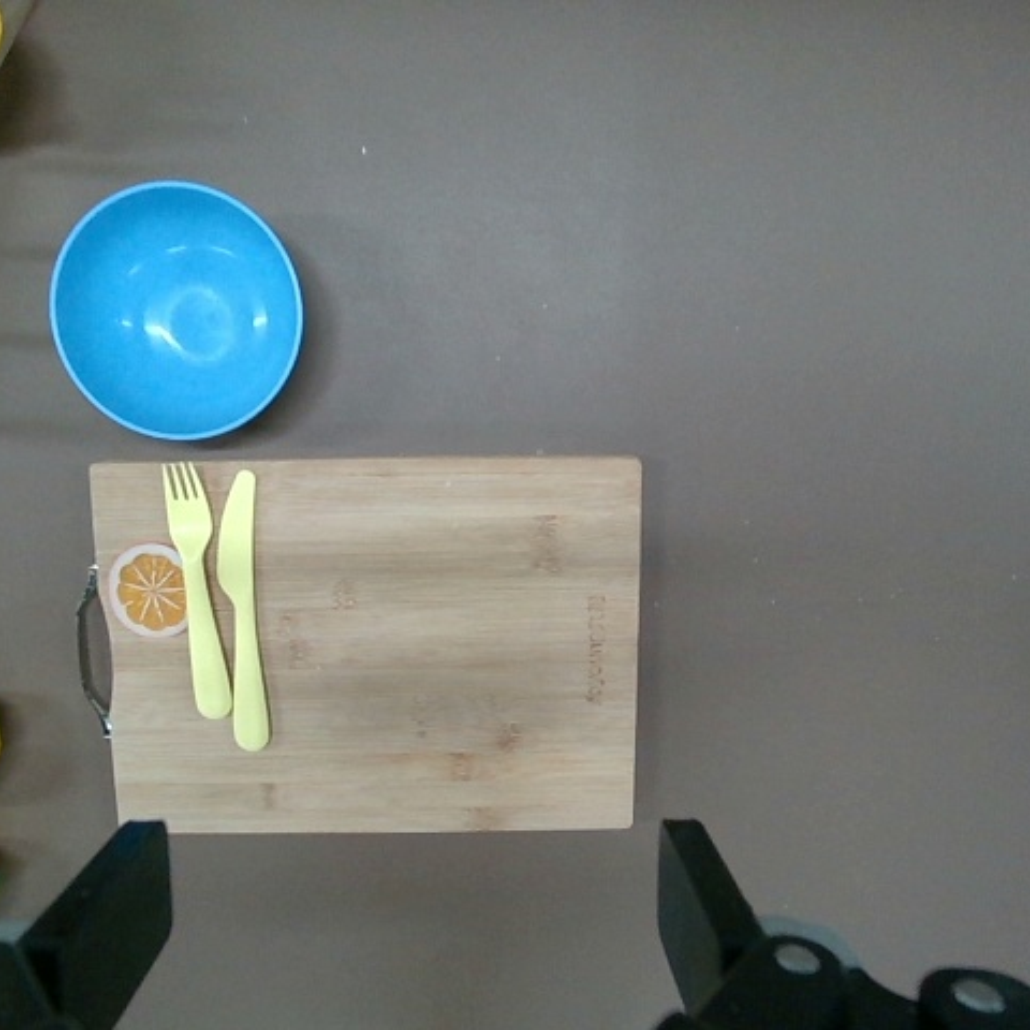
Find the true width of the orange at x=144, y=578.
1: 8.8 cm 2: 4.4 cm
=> 2
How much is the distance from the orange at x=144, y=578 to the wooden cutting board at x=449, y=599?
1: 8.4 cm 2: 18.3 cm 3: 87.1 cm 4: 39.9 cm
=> 2
